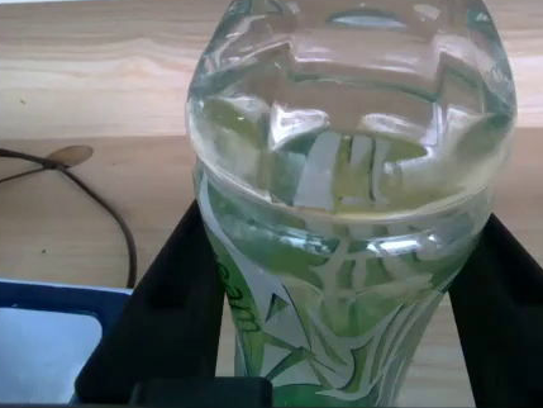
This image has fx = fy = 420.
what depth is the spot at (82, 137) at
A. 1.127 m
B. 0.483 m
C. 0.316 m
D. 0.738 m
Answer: B
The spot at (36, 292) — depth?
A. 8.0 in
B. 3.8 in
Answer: A
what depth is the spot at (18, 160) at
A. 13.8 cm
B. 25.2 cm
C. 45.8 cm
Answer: C
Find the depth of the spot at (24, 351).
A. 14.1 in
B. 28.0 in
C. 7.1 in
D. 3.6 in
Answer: C
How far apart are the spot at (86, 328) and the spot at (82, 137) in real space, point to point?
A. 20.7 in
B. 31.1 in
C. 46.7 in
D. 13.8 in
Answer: D
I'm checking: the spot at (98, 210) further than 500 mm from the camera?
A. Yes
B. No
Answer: B
